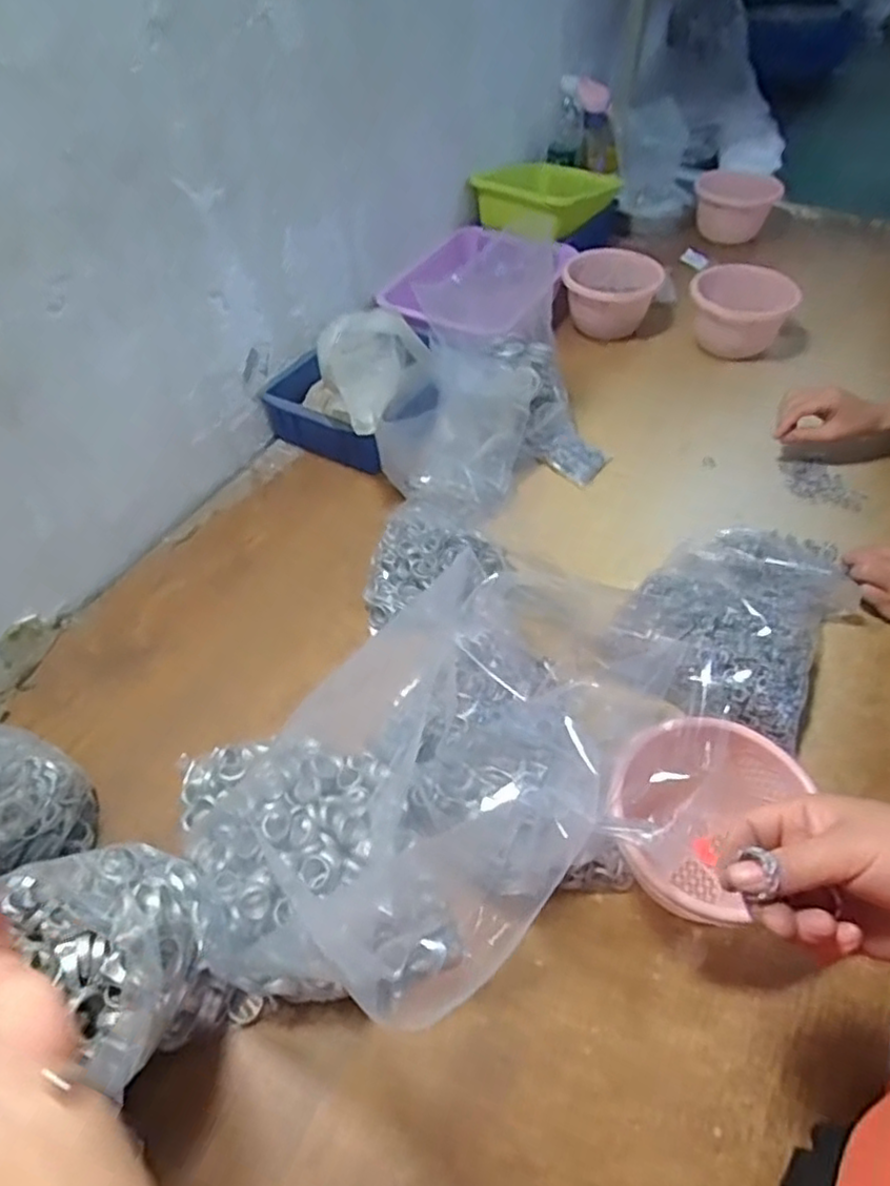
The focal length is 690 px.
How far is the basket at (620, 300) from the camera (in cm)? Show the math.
Edge pixels: (562, 278), (665, 278)
True size ≈ 15.7 cm
Size in pixels = 665 − 562 = 103 px
Depth = focal length × true size / size in pixels = 690 × 15.7 / 103 = 105.2 cm
